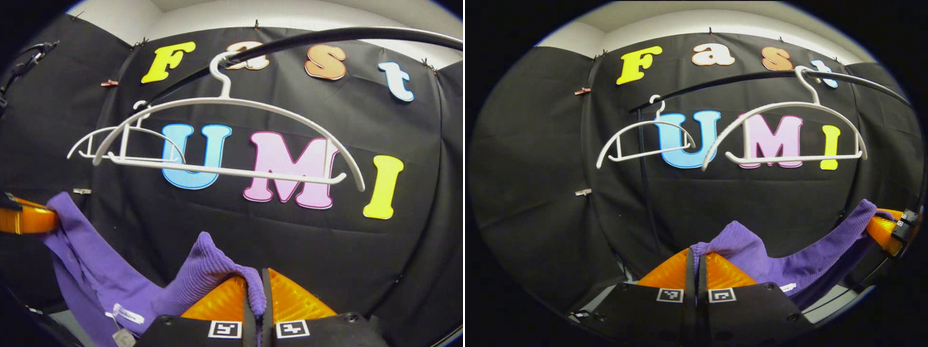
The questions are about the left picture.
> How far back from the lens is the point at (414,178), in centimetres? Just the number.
59.7
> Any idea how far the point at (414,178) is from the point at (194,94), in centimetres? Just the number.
113.4
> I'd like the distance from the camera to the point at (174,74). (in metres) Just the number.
0.849
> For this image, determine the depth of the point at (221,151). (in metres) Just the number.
0.787
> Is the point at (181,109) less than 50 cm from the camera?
no
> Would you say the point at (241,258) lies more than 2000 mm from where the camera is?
no
